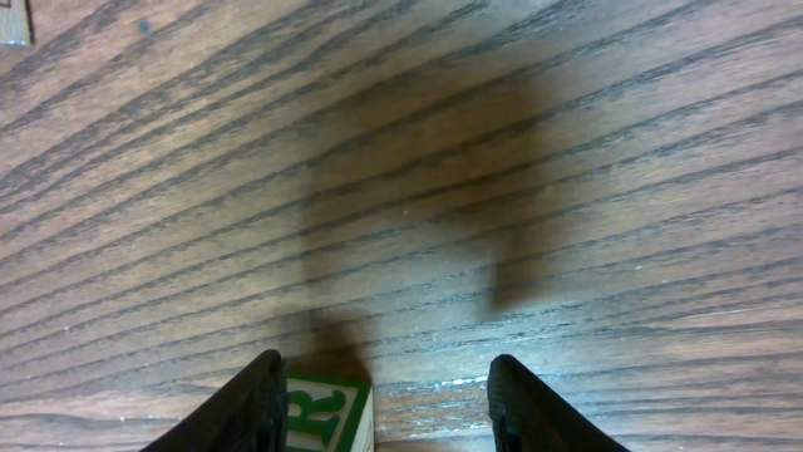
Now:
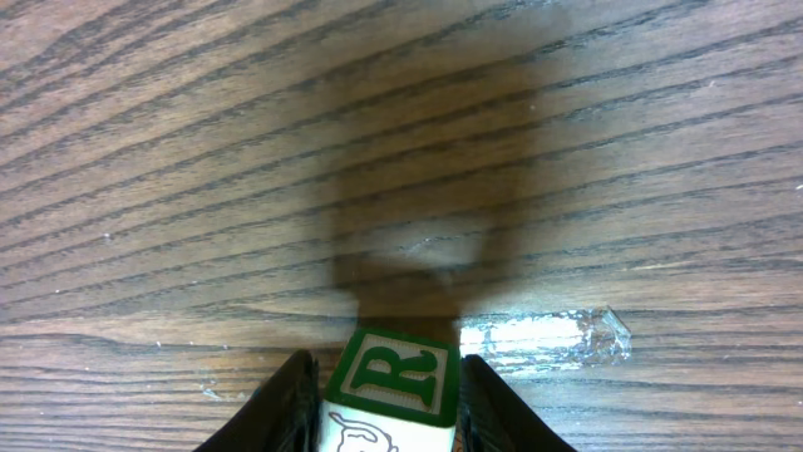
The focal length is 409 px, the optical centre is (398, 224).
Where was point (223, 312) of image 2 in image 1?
[174, 389]
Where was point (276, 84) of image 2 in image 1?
[191, 201]
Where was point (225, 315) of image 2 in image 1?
[176, 392]
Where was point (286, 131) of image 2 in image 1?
[205, 238]
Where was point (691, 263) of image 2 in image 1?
[564, 333]
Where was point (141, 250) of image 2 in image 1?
[97, 340]
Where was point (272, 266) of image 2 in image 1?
[210, 349]
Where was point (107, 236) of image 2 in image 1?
[67, 329]
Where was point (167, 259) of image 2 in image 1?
[120, 346]
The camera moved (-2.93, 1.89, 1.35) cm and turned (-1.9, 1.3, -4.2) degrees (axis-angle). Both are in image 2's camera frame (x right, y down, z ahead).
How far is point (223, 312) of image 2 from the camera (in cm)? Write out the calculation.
Same point in image 1: (174, 389)
Lens distortion: small
With the camera's turn undone = (174, 389) rotated by (1.9, -1.3, 4.2) degrees = (154, 358)
Parallax in x = 154 − 223 = -69 px
Pixels from centre = 154 − 398 = -244 px
Depth = (focal length × move right − pixels from centre × move ahead) / parallax = (409 × (-2.93) − (-244) × 1.35) / (-69) = (-1198.37 − (-329.4)) / (-69) = -868.97 / (-69) = 12.6 cm
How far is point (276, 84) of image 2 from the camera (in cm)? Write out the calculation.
Same point in image 1: (191, 201)
Lens distortion: small
With the camera's turn undone = (191, 201) rotated by (1.9, -1.3, 4.2) degrees = (181, 171)
Parallax in x = 181 − 276 = -95 px
Pixels from centre = 181 − 398 = -217 px
Depth = (focal length × move right − pixels from centre × move ahead) / parallax = (409 × (-2.93) − (-217) × 1.35) / (-95) = (-1198.37 − (-292.95)) / (-95) = -905.42 / (-95) = 9.5 cm
